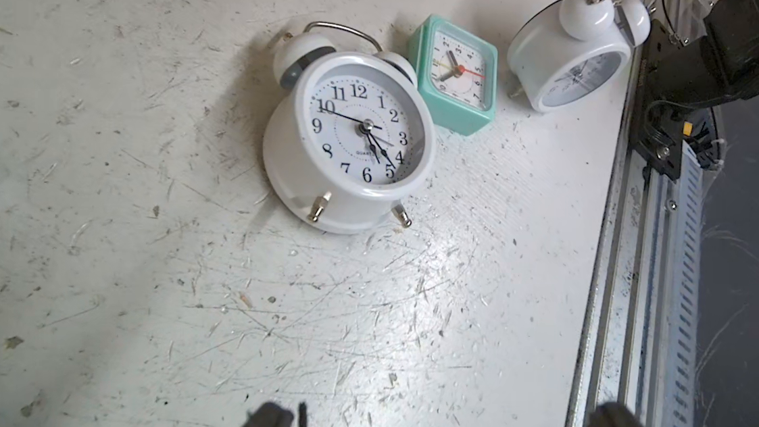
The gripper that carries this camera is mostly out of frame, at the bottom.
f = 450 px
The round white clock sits 164 millimetres from the gripper's fingertips.
